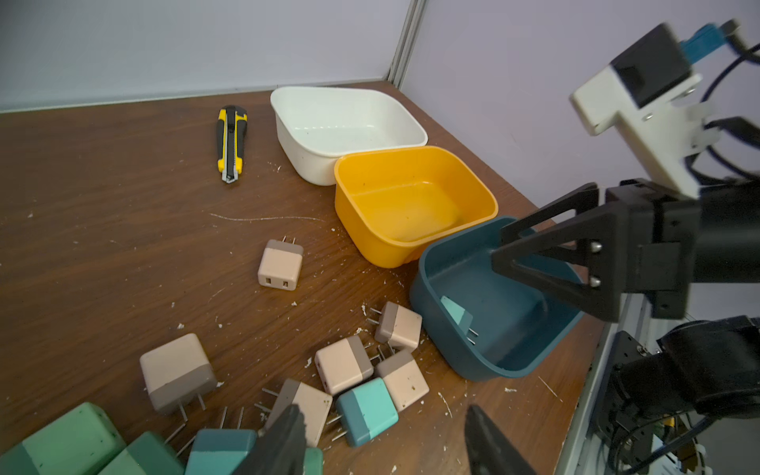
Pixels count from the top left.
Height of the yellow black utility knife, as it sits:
2.0 cm
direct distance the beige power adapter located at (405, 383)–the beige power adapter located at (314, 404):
8.8 cm
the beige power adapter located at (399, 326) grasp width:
4.8 cm
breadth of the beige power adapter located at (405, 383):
3.8 cm
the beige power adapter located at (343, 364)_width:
4.7 cm
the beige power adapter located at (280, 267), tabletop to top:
2.8 cm
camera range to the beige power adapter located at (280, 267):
29.3 cm
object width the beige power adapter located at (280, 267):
4.2 cm
